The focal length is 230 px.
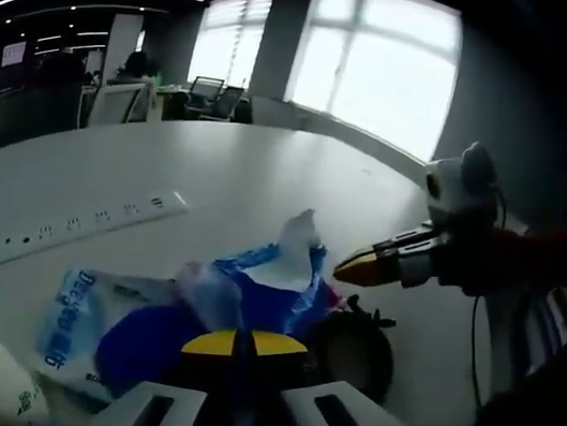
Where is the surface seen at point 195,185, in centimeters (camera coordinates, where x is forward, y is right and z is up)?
(36.2, -14.7, 4.8)

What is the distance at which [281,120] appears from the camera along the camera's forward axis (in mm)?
1621

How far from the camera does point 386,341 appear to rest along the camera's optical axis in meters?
0.196

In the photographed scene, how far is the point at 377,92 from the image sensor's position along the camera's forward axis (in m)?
1.877

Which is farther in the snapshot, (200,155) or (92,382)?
(200,155)

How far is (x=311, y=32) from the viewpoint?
2.105 m

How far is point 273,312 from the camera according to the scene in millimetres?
124

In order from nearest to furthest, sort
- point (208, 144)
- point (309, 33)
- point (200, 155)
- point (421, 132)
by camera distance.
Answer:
point (200, 155) → point (208, 144) → point (421, 132) → point (309, 33)

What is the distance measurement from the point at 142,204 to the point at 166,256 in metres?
0.112

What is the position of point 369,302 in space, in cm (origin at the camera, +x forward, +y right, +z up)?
(24.9, 10.7, -10.6)

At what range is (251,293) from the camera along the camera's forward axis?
4.94 inches

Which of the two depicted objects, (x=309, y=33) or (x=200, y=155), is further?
(x=309, y=33)

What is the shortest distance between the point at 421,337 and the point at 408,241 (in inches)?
5.19

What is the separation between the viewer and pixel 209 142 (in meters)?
0.578

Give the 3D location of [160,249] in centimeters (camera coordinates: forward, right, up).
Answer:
(22.3, -13.6, -4.0)

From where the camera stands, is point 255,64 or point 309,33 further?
point 255,64

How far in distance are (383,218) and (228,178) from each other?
0.342m

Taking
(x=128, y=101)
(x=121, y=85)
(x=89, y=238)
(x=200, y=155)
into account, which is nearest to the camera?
(x=89, y=238)

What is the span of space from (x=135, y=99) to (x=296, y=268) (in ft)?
3.990

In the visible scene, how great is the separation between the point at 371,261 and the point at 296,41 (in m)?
2.932

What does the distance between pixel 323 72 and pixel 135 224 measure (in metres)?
2.618

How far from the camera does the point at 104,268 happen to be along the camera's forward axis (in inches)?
6.81

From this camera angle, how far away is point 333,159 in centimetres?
77.8
